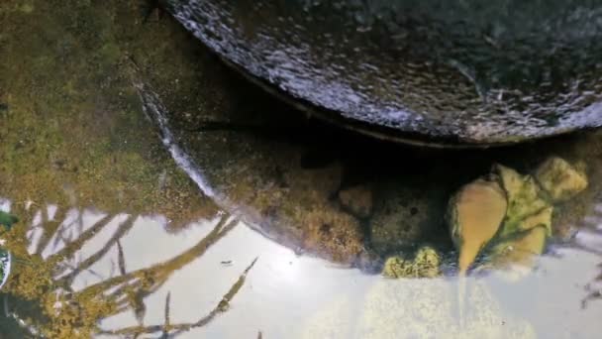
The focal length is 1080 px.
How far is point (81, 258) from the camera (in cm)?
184.8
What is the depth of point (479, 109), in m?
1.578
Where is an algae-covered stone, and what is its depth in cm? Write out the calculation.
Pixel: (475, 218)
Opposite edges: (459, 271), (488, 180)
Apparent size = sqrt((488 - 459)**2 + (271 - 180)**2) = 96 px
True size ~ 16.0 cm
Depth = focal length * true size / apparent size = 1080 * 16.0 / 96 = 180.0 cm
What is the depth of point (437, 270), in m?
1.856
